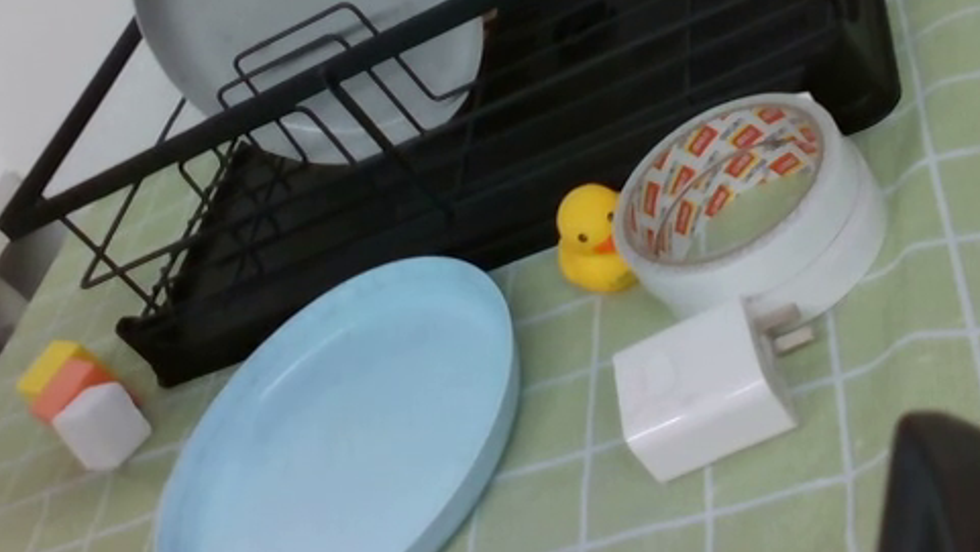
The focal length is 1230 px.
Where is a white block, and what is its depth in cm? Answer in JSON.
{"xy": [699, 388], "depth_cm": 41.0}
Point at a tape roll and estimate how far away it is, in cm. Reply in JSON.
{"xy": [754, 206], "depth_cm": 50.4}
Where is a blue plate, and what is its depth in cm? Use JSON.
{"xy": [351, 445], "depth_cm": 51.7}
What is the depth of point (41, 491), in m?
0.636
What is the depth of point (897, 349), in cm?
41.4
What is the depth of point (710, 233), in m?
0.508
